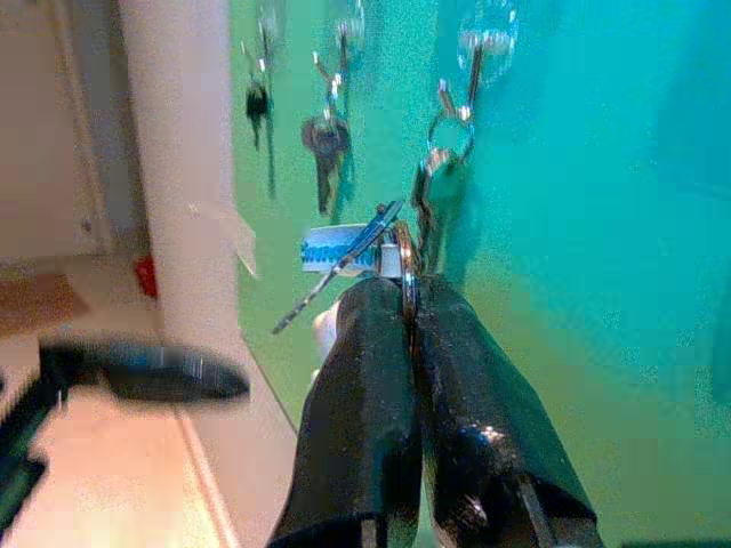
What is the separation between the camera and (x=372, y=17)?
186mm

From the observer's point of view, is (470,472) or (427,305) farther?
(427,305)

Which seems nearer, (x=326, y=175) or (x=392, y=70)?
(x=392, y=70)

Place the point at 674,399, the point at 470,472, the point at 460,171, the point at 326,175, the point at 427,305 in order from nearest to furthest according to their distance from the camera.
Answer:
the point at 470,472 < the point at 427,305 < the point at 674,399 < the point at 460,171 < the point at 326,175

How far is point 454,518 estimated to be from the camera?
0.212ft

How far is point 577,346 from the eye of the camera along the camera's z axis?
0.129 metres

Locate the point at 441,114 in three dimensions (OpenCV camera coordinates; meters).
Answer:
(0.026, -0.053, 0.160)

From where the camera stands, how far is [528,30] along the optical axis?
0.417 feet

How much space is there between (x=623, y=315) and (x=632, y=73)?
58 millimetres

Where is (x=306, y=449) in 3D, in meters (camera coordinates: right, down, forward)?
(-0.008, 0.024, 0.062)

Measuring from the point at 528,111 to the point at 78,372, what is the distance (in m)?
0.172

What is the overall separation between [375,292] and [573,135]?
7.3cm

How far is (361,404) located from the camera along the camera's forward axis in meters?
0.062

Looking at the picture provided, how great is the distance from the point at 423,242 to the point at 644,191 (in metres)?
0.077

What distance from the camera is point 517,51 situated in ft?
0.428

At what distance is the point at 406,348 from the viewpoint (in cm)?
7.4

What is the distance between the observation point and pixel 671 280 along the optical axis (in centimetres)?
10.6

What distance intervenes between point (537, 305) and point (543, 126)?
5.2 cm

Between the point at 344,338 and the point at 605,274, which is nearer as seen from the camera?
the point at 344,338

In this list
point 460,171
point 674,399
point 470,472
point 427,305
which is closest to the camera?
point 470,472

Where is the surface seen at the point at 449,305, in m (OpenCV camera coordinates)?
(0.015, 0.007, 0.084)

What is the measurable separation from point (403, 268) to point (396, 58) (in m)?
0.109

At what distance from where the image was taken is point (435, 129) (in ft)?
0.536
